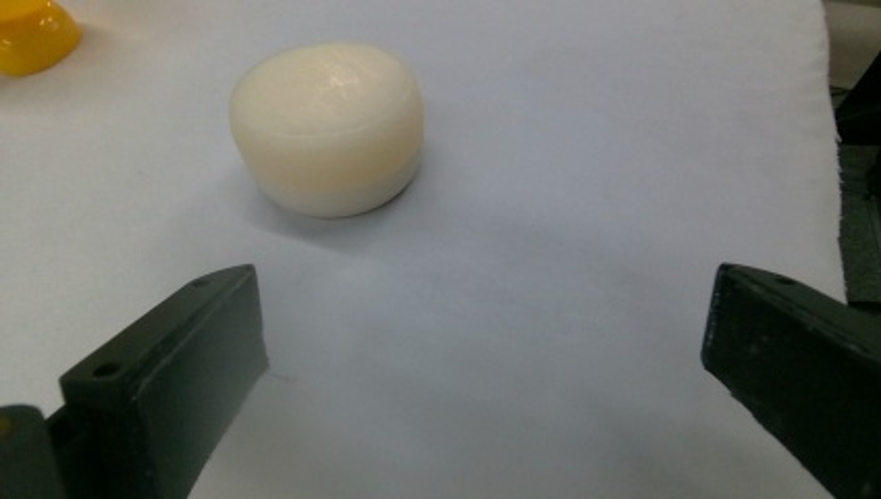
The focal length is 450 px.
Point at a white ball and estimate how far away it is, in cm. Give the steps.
Position in the image: (325, 104)
Edges: (238, 146), (423, 115)
Size in the image = sqrt((423 - 238)**2 + (146 - 115)**2) = 188 px
Real size ~ 6.2 cm
Distance = focal length * real size / size in the image = 450 * 6.2 / 188 = 14.8 cm
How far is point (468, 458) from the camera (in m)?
0.12
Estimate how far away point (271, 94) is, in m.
0.15
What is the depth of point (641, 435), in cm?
11.9
